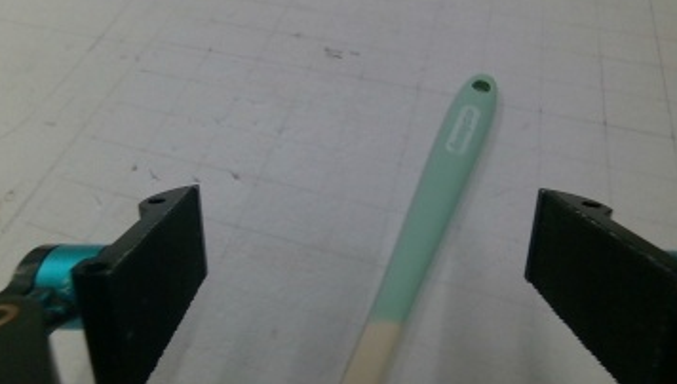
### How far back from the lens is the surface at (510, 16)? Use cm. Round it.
About 20 cm.

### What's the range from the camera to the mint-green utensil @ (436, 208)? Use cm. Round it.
About 14 cm.

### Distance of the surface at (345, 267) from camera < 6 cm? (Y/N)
N.

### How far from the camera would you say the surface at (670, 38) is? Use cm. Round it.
About 19 cm.

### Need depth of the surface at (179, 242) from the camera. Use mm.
About 88 mm.

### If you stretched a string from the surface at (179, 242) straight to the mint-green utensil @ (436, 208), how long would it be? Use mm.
About 85 mm.

